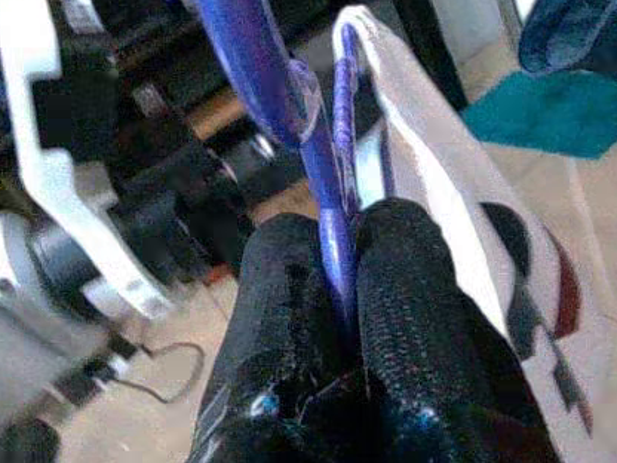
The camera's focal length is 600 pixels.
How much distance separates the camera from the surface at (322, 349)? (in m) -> 0.068m or so.
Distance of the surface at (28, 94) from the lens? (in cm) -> I'd say 14.8cm.
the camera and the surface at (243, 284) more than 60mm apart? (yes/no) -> yes
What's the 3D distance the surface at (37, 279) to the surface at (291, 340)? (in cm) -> Roughly 15.0cm.
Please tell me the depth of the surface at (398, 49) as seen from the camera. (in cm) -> I'd say 19.5cm.
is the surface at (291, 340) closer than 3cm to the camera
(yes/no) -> no
